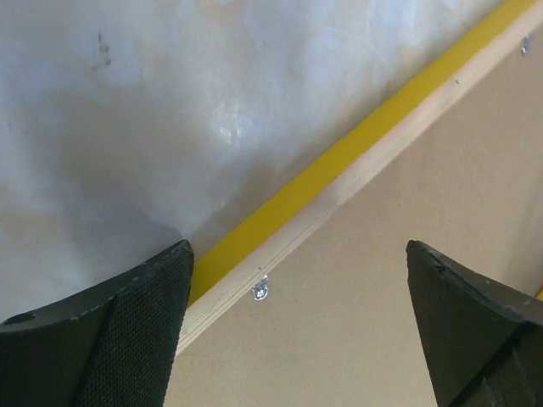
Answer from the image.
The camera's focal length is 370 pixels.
how far is pixel (421, 161) from pixel (443, 151) in real life
Options: 0.020 m | 0.032 m | 0.050 m
0.020 m
how far is pixel (240, 176) from pixel (294, 83) in real life
Options: 0.045 m | 0.023 m
0.045 m
how far is pixel (394, 22) from pixel (405, 284) in real life
Options: 0.161 m | 0.094 m | 0.032 m | 0.055 m
0.161 m
Guess how far pixel (421, 161) is from the lens.
Options: 0.203 m | 0.284 m
0.203 m
Please determine whether pixel (405, 284) is closer to the camera than pixel (294, 83).
Options: Yes | No
No
Need depth of pixel (240, 176) from the camera.
Options: 0.048 m | 0.157 m | 0.086 m | 0.284 m
0.157 m
